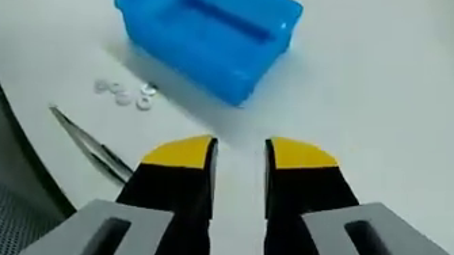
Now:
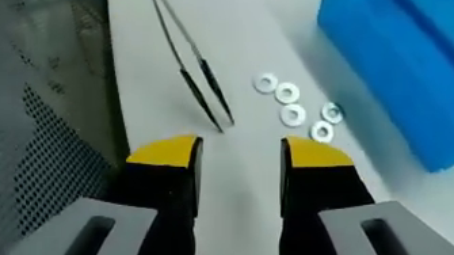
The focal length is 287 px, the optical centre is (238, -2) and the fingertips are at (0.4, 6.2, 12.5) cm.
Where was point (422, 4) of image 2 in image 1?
out of view
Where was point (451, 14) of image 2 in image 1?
out of view
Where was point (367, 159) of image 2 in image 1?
[191, 114]
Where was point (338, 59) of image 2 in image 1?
[147, 56]
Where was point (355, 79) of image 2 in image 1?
[162, 65]
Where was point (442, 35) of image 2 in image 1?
[227, 14]
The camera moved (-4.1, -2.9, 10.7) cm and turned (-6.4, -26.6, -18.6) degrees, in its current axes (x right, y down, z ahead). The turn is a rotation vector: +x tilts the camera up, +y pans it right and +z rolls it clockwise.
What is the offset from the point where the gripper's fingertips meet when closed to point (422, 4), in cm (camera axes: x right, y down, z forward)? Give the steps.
Same point in image 1: out of view, so can't triangulate
Depth by eye ~ 23.0 cm
Right of the camera ~ 17.3 cm
Down from the camera ~ 0.6 cm
From the fingertips = (right, down, depth) - fingertips = (17.3, 0.6, 23.0) - (0.4, 6.2, 12.5) = (16.9, -5.6, 10.5) cm
Would the fingertips close on that exact spot? no
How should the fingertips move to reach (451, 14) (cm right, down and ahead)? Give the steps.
Same point in image 1: out of view, so can't triangulate
Depth by eye ~ 20.0 cm
Right of the camera ~ 18.7 cm
Down from the camera ~ 1.4 cm
From the fingertips = (right, down, depth) - fingertips = (18.7, 1.4, 20.0) - (0.4, 6.2, 12.5) = (18.3, -4.8, 7.5) cm
Would the fingertips close on that exact spot? no
